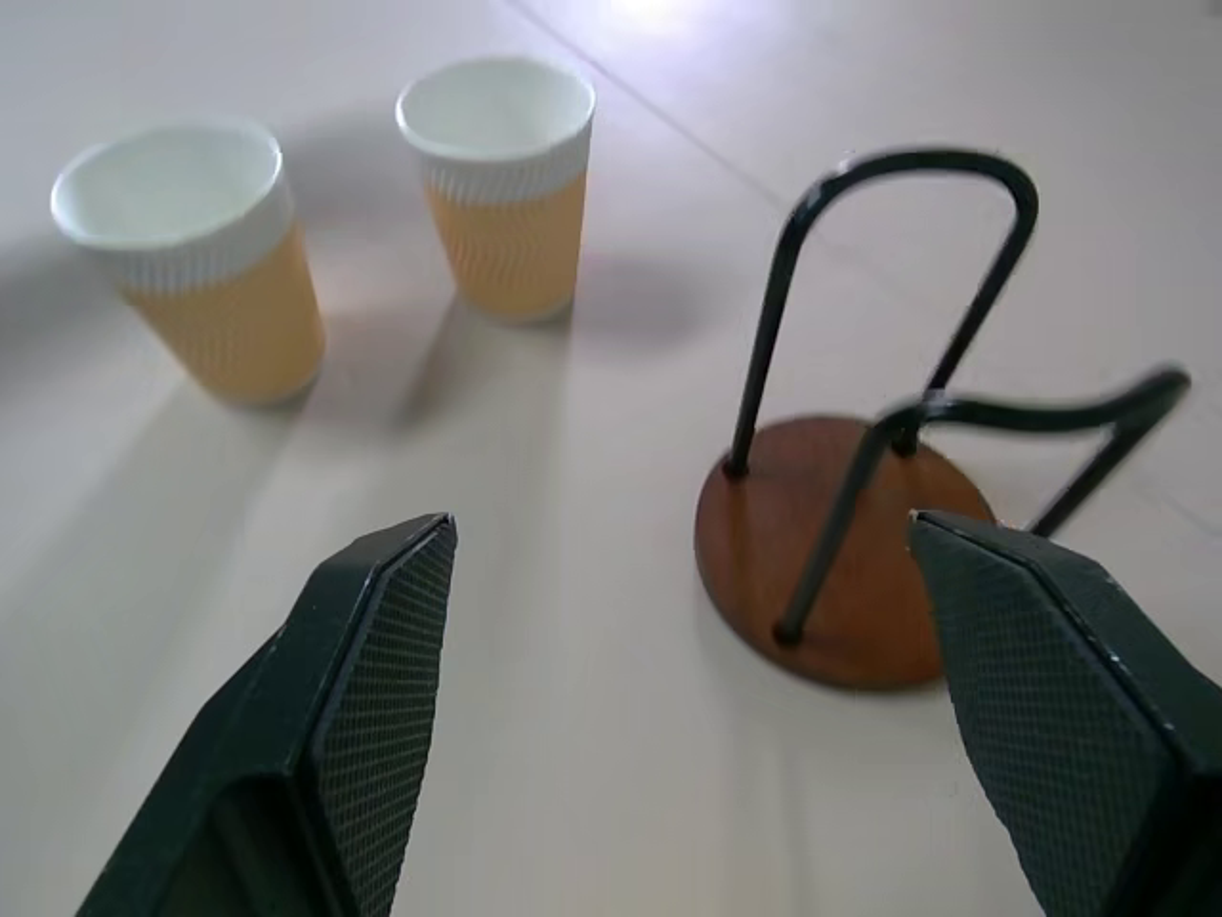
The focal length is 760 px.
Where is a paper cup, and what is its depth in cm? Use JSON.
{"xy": [218, 277], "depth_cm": 25.1}
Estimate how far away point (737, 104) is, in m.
0.44
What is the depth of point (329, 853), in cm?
6.1
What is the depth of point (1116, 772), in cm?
6.3
